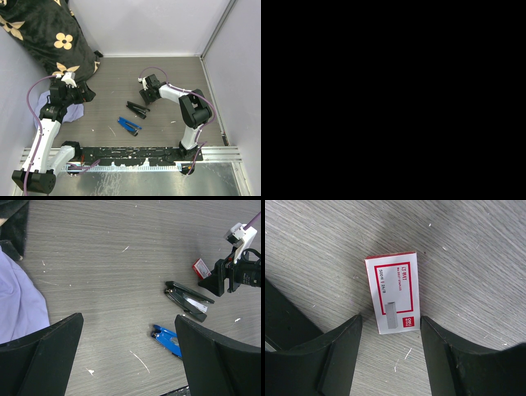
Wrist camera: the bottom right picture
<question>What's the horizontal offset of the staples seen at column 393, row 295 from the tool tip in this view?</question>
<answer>Right 0.1 inches.</answer>
